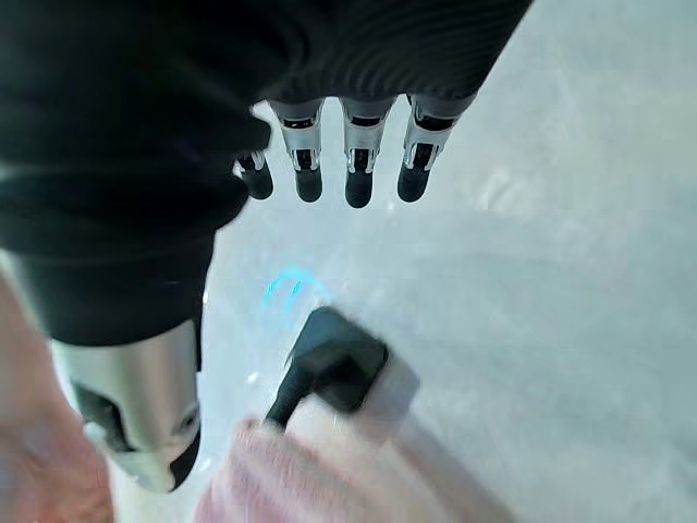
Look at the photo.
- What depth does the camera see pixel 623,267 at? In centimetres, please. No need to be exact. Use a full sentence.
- Relative to the camera, pixel 623,267 sits at a depth of 19 centimetres.
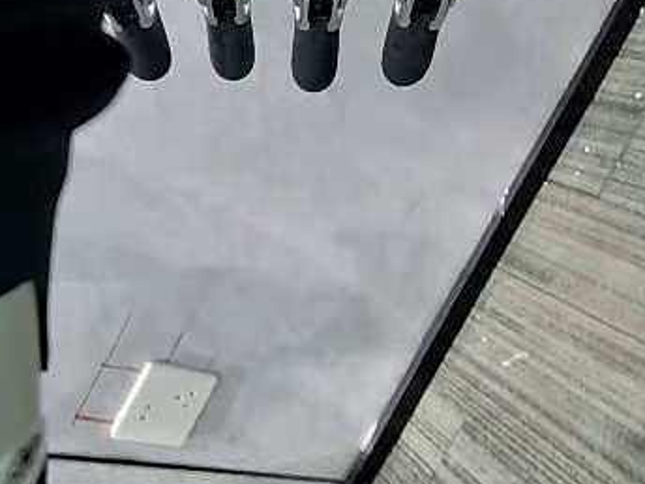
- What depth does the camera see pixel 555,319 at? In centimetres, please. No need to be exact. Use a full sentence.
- Relative to the camera, pixel 555,319 sits at a depth of 71 centimetres.
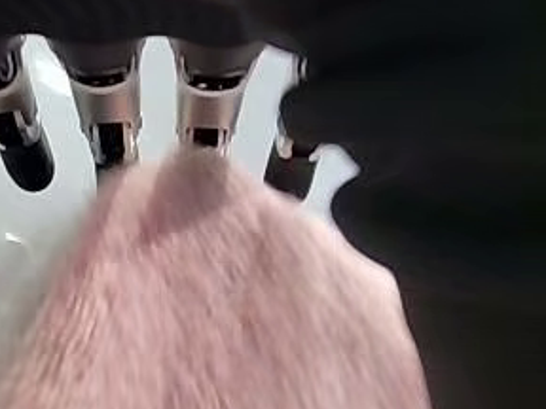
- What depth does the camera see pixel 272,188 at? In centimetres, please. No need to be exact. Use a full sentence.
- Relative to the camera, pixel 272,188 sits at a depth of 18 centimetres.
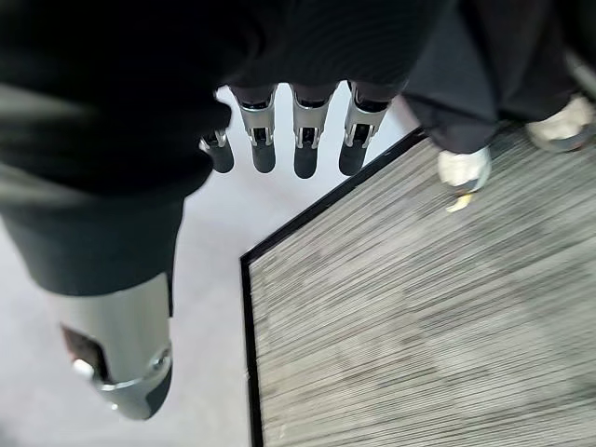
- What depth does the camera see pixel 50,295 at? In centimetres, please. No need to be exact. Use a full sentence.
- Relative to the camera, pixel 50,295 sits at a depth of 6 centimetres.
